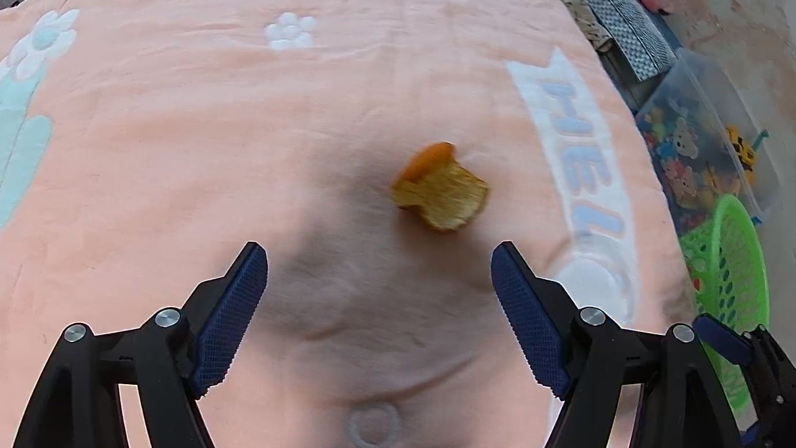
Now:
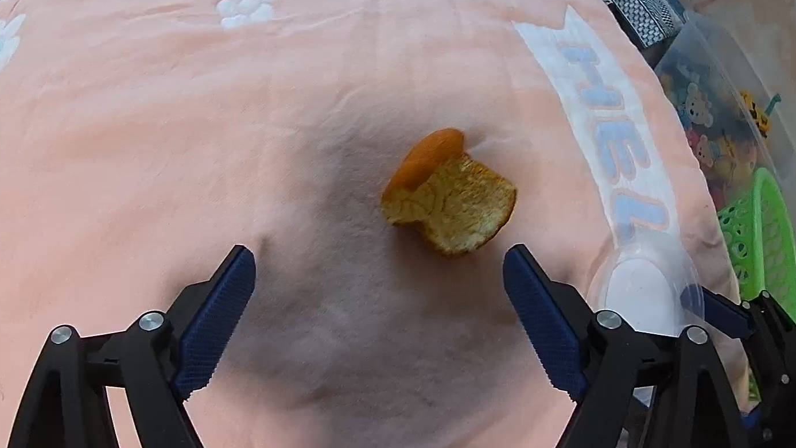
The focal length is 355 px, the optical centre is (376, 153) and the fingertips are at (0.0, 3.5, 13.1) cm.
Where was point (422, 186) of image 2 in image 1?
[421, 182]
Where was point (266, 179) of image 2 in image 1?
[306, 170]
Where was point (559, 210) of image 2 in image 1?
[524, 211]
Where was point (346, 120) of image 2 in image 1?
[368, 132]
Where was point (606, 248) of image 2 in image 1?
[562, 246]
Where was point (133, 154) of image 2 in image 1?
[197, 144]
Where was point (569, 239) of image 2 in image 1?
[530, 234]
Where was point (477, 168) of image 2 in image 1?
[463, 173]
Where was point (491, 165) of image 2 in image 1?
[473, 171]
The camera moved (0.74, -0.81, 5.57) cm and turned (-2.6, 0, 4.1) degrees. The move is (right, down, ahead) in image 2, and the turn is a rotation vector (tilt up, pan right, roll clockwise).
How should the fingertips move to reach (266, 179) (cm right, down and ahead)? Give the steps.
In image 1: (306, 170)
Lens distortion: too large to triangulate
Depth by eye: about 14.4 cm
Right of the camera: about -4.7 cm
Down from the camera: about 1.1 cm
From the fingertips = (right, down, depth) - fingertips = (-4.7, 1.1, 14.4) - (0.0, 3.5, 13.1) = (-4.7, -2.4, 1.3) cm
Between the fingers? no
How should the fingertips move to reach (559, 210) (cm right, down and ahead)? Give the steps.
In image 1: (524, 211)
Lens distortion: too large to triangulate
Depth by eye: about 15.9 cm
Right of the camera: about 9.1 cm
Down from the camera: about 2.8 cm
From the fingertips = (right, down, depth) - fingertips = (9.1, 2.8, 15.9) - (0.0, 3.5, 13.1) = (9.1, -0.7, 2.8) cm
Between the fingers? no
